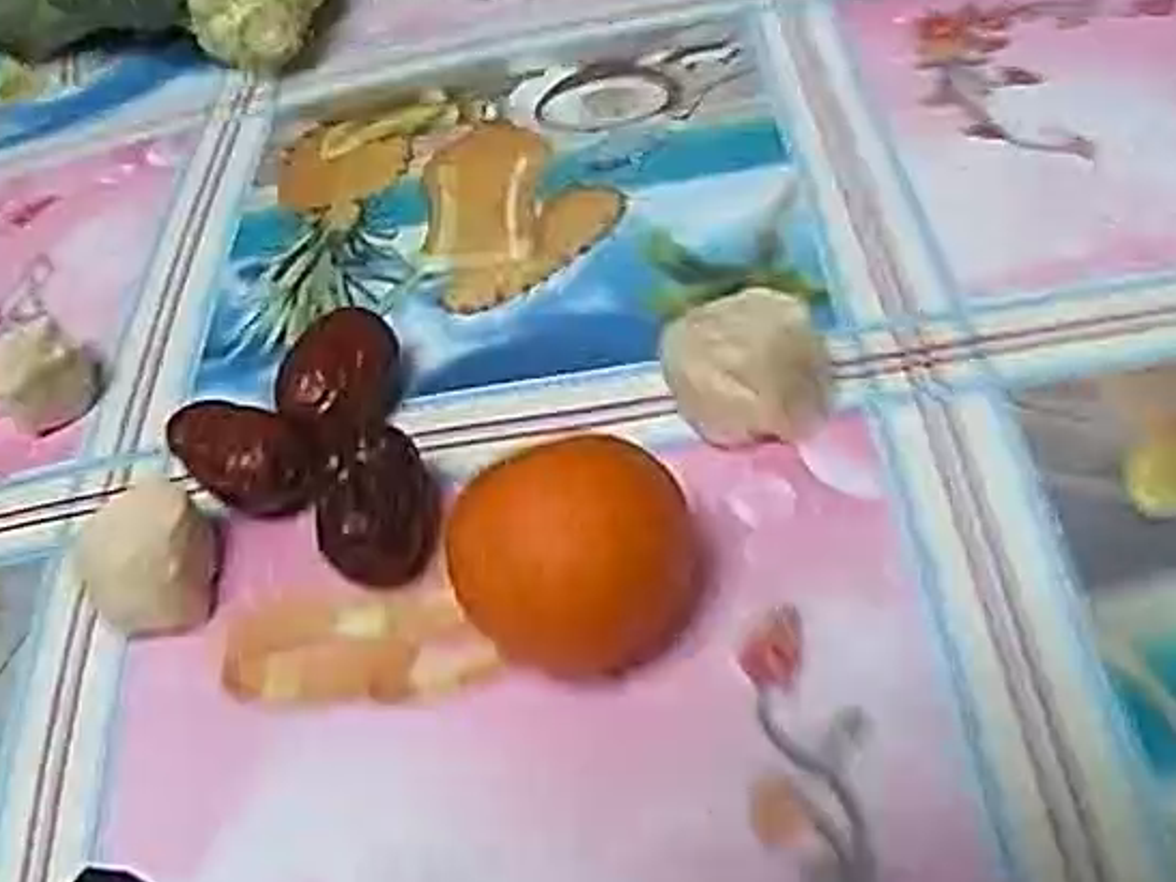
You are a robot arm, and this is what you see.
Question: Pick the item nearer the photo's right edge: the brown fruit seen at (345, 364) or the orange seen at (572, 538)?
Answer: The orange.

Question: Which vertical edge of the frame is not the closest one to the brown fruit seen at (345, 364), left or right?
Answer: Right.

